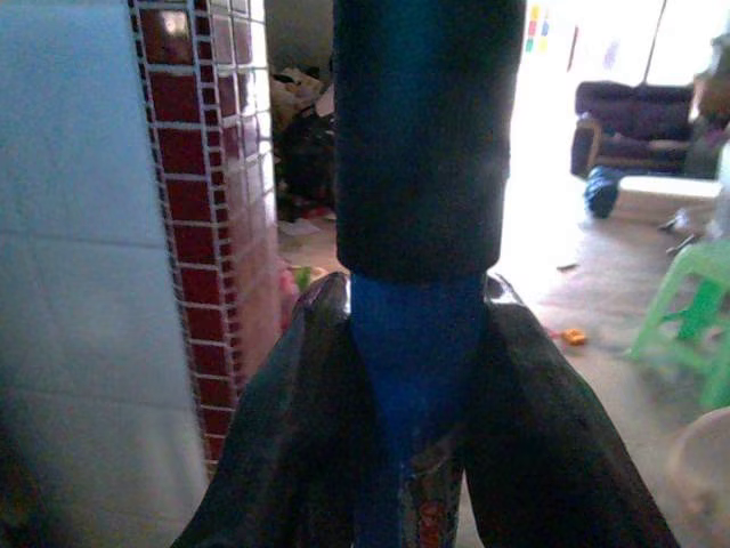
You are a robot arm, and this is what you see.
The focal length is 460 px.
Which is farther from the spot the photo was taken from, pixel (387,484) or pixel (119,74)?

pixel (119,74)

How much extra depth does pixel (24,249) have over pixel (427,507)? Answer in centimetres.

47.4 centimeters

how about pixel (67,161), is it farther than 60 centimeters from the camera

no

I need to know if pixel (468,419) is closer than 20 centimeters to the camera.

yes

